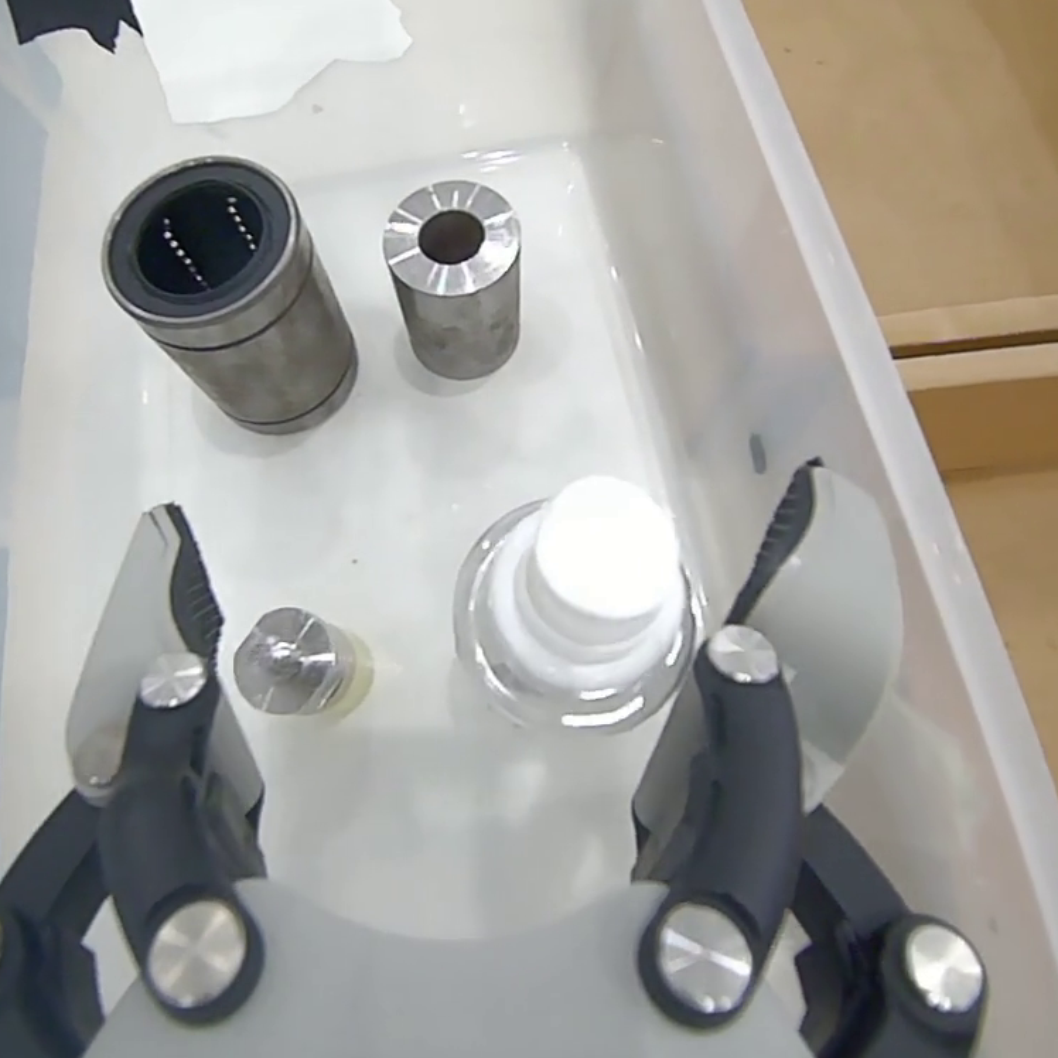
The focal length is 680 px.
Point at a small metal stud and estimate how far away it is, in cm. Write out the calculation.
Location: (299, 659)
Endpoints: (300, 608), (300, 716)
Size in pixels = 716 − 608 = 108 px
True size ≈ 2.6 cm
Distance = focal length × true size / size in pixels = 680 × 2.6 / 108 = 16.4 cm
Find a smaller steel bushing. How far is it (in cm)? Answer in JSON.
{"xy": [451, 282], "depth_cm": 18.4}
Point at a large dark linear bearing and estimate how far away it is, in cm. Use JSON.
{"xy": [228, 293], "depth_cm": 16.4}
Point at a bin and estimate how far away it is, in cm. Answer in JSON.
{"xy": [729, 68], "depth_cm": 14.4}
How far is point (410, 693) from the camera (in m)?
0.203
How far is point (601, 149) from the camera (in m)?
0.248
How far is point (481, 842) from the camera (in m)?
0.190
